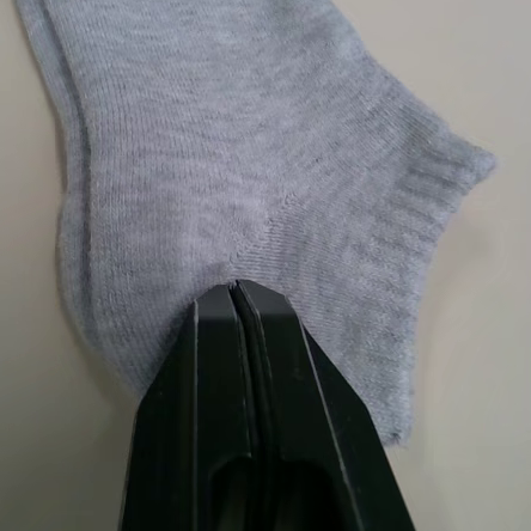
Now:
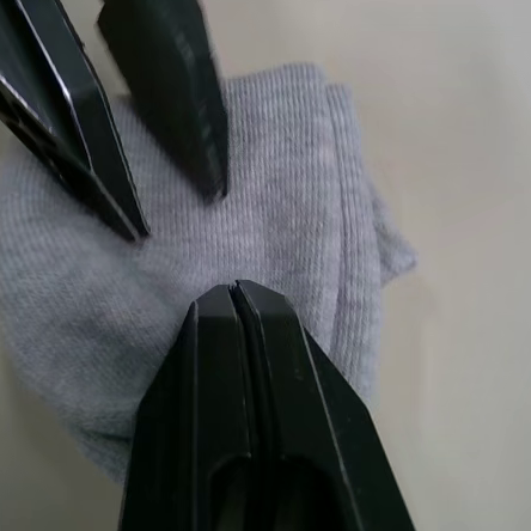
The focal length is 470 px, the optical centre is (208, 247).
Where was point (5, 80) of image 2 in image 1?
moved
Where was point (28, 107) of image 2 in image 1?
moved
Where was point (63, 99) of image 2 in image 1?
moved
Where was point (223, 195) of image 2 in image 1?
moved
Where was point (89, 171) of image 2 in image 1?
moved
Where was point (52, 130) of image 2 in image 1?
moved
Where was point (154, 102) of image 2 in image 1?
moved
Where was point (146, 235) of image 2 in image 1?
moved
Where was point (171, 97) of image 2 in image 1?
moved
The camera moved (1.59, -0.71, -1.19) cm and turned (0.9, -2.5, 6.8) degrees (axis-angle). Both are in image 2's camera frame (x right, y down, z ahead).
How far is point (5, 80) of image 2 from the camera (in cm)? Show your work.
In image 1: it moved, so can't triangulate
Depth by eye ≈ 8.8 cm
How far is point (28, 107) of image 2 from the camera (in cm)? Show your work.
In image 1: it moved, so can't triangulate
Depth by eye ≈ 9.0 cm
